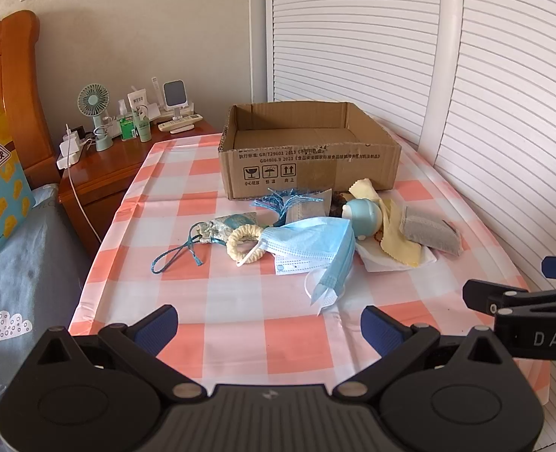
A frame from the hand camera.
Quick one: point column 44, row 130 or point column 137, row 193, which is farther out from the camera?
point column 44, row 130
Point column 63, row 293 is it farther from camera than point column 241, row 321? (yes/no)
yes
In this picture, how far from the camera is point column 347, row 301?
26.0 centimetres
